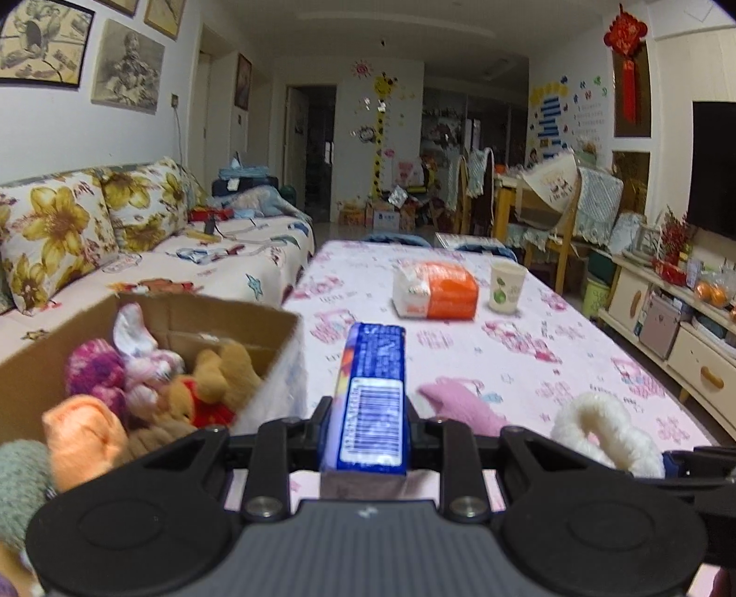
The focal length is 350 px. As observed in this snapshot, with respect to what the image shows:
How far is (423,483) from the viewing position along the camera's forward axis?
23.6cm

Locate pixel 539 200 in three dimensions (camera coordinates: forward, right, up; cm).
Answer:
(188.9, 104.1, 61.5)

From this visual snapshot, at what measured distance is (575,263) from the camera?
7.072 ft

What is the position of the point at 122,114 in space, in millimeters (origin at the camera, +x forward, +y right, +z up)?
(1208, -1180, 923)

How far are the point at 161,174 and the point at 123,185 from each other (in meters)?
0.235

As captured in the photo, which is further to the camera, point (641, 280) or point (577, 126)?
point (577, 126)

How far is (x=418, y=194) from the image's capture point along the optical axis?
414.8 cm

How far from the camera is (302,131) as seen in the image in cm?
447.0

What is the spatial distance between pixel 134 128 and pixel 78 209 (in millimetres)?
888

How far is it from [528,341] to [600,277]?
1.681 meters

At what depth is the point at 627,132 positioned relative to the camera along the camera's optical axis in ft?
5.226

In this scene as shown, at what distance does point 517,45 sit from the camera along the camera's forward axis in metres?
2.578

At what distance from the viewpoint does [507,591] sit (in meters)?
0.035

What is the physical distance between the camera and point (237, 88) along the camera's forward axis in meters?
2.616

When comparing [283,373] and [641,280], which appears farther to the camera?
[641,280]

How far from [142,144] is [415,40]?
9.760 ft

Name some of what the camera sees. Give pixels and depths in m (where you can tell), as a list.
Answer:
- pink cloth [462, 401]: 0.269 m
- blue carton [374, 396]: 0.105 m
- desk [556, 350]: 0.459 m
- cardboard box [276, 337]

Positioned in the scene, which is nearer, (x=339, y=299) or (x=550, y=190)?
(x=339, y=299)
